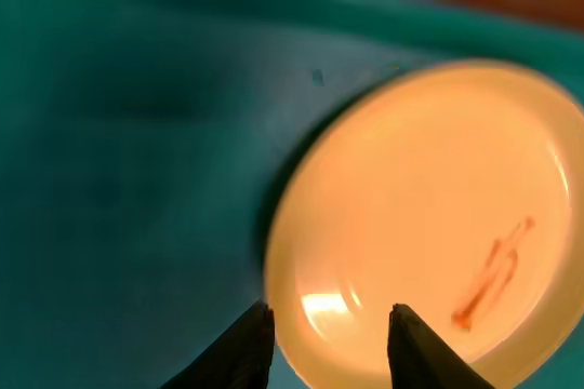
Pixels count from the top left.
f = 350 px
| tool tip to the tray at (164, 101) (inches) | 4.2 |
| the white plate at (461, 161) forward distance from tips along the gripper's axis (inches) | 3.7 |
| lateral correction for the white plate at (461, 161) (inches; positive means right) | +2.6 |
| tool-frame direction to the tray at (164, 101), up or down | up |
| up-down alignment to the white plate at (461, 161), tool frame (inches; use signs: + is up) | +0.4 |
